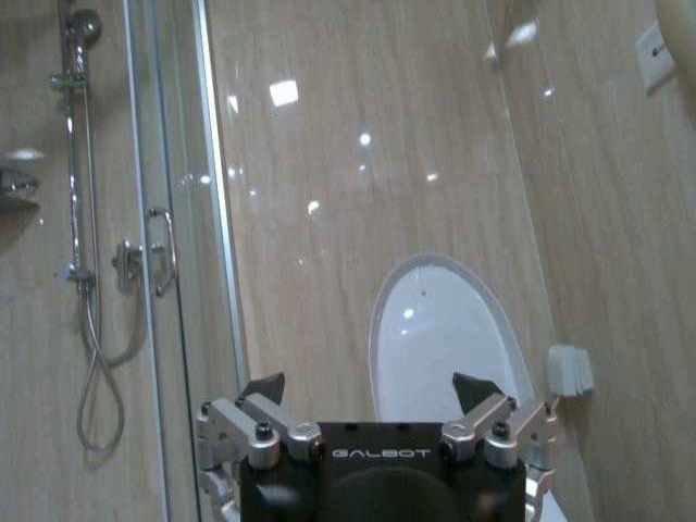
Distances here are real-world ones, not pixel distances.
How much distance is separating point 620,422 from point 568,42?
2.642ft

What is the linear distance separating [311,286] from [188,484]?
598 millimetres

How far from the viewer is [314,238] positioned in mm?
1260

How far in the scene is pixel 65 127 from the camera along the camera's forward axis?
127.9 centimetres

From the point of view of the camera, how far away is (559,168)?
1087 millimetres

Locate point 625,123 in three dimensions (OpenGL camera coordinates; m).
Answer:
(0.656, 0.247, -0.835)

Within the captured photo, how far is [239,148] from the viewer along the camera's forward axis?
1.301 meters

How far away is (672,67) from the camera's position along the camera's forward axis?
0.714 metres

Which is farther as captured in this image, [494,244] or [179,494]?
[494,244]

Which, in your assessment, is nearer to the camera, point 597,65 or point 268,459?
point 268,459

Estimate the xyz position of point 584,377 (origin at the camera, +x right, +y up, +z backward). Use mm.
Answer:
(711, -263, -1062)

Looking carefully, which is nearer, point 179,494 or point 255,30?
point 179,494

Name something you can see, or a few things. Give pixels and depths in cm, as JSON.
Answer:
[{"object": "raised toilet lid", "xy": [440, 336], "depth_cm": 95.9}]

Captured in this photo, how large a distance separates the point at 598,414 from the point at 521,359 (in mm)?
398

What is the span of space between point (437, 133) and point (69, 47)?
1.383m

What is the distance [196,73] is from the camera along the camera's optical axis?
4.223ft

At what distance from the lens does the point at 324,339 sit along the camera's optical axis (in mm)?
1206

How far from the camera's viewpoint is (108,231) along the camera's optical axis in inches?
49.13
